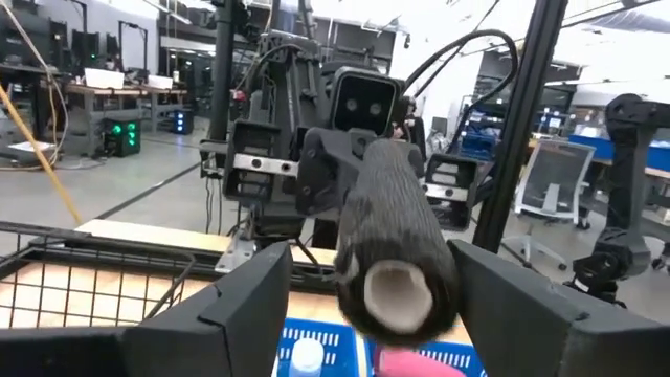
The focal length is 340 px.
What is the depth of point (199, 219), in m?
2.852
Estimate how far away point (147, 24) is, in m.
4.621
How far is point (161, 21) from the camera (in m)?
4.695
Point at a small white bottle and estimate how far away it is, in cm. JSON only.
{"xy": [307, 355], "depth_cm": 35.0}
